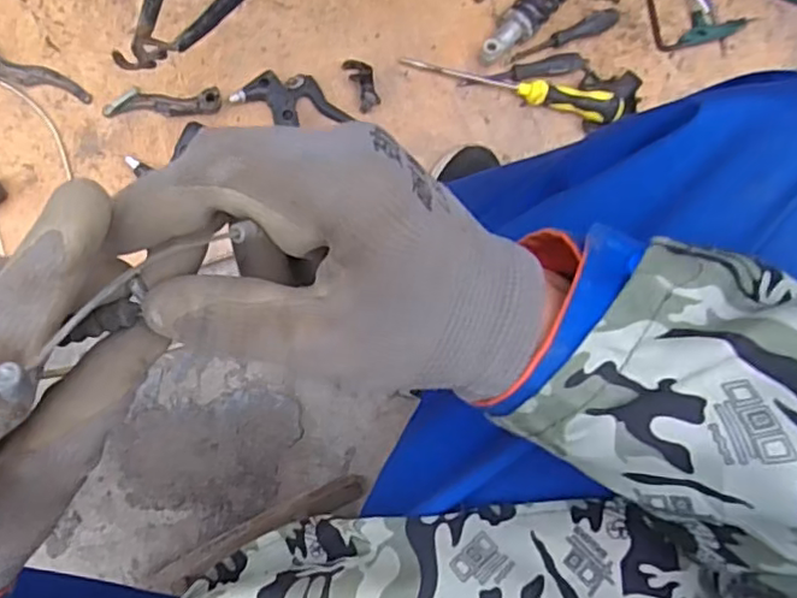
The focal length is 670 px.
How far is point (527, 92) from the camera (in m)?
0.729
